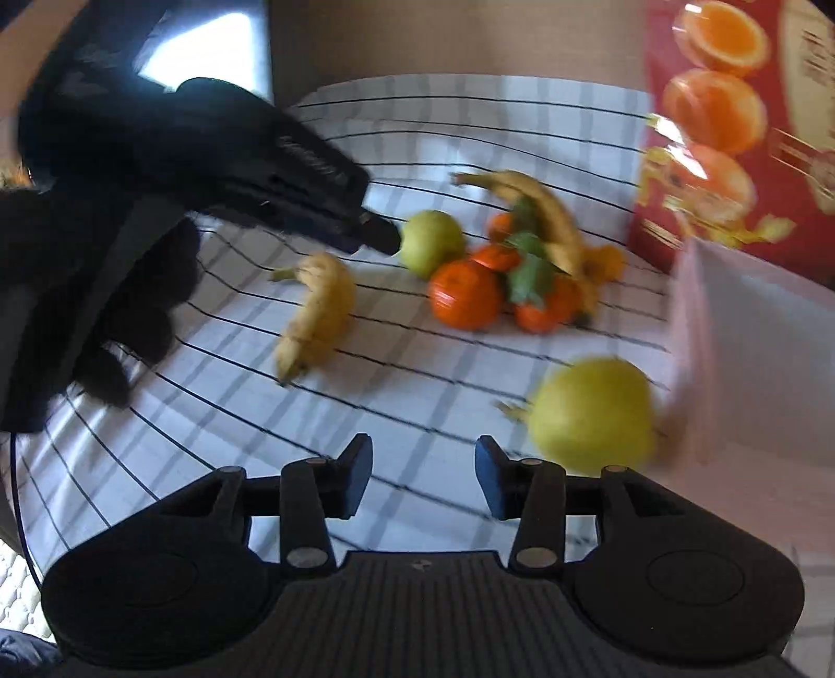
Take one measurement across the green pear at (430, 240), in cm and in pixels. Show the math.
True size ~ 5.8 cm
Endpoints: (400, 261), (458, 222)
Size in pixels = sqrt((458 - 400)**2 + (261 - 222)**2) = 70 px
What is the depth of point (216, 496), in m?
0.07
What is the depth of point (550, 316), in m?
0.25
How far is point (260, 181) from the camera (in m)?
0.12
